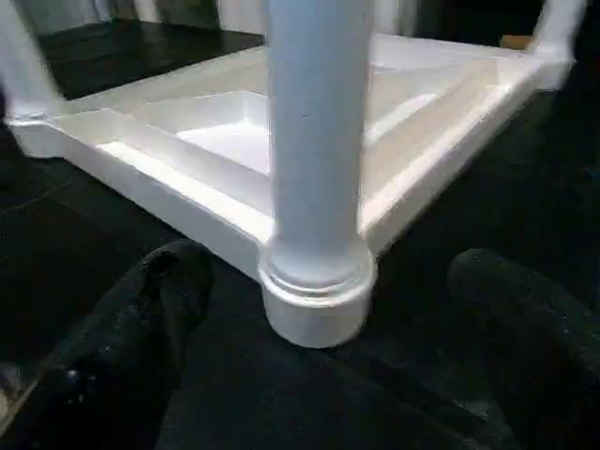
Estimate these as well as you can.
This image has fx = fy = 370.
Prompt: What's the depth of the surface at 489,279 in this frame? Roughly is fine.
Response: Approx. 0.08 m

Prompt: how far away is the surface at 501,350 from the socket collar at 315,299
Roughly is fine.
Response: Approx. 0.10 m

